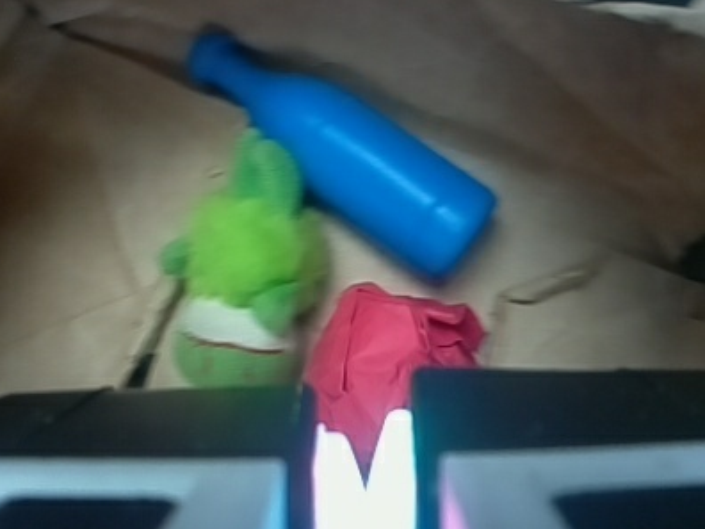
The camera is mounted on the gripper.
point (43,38) z distance from camera (inches): 8.1
point (102,170) camera range (inches): 8.0
estimated 3D distance, point (125,184) to point (223,154) (inches): 1.4
camera range to point (68,357) (inches): 7.7
depth to point (223,154) (inches): 8.0
point (623,269) distance from viewpoint (inches): 7.6
point (323,212) depth (from camera) (inches): 7.9
